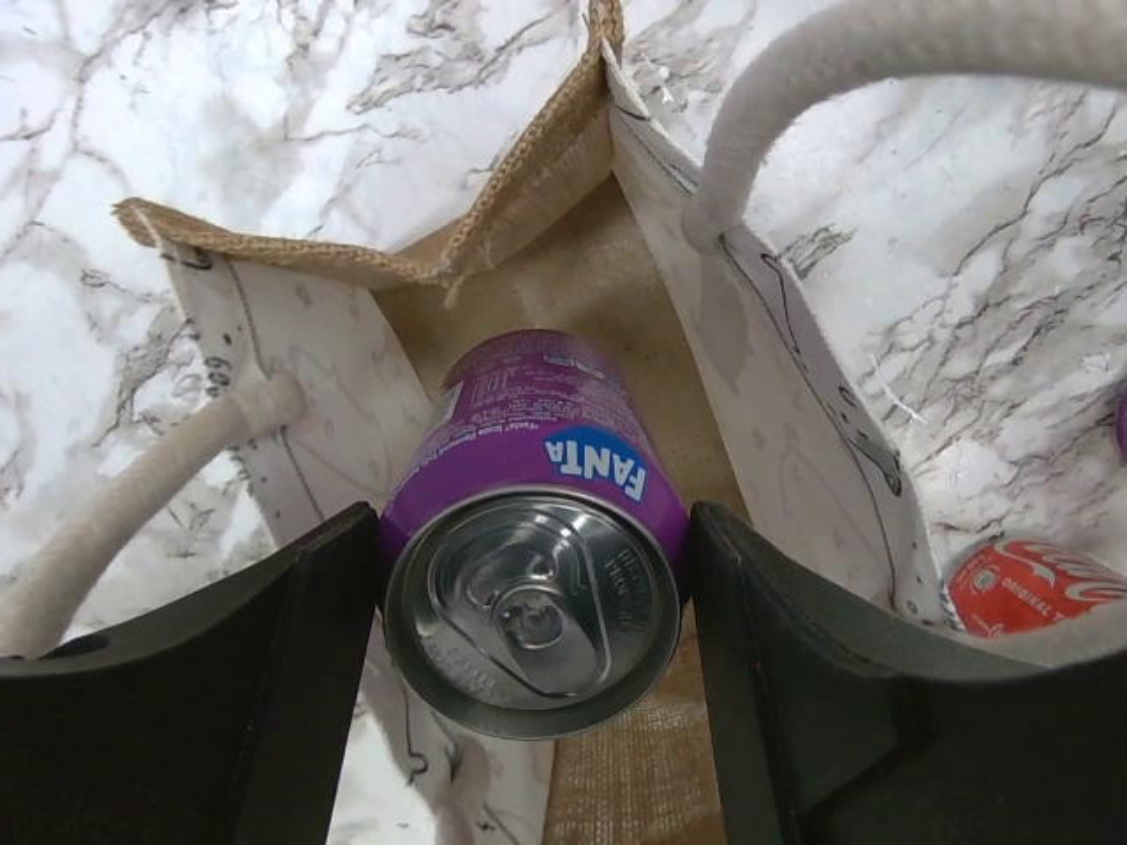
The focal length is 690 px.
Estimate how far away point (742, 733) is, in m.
0.10
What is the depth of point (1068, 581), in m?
0.25
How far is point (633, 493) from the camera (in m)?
0.12
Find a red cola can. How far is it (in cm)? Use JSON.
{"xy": [1018, 585], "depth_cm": 26.2}
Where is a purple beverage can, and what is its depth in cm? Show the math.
Pixel: (534, 532)
Endpoints: (383, 534), (685, 534)
Apparent span = 685 − 383 = 302 px
Real span ≈ 5.6 cm
Distance = focal length × real span / apparent span = 690 × 5.6 / 302 = 12.8 cm
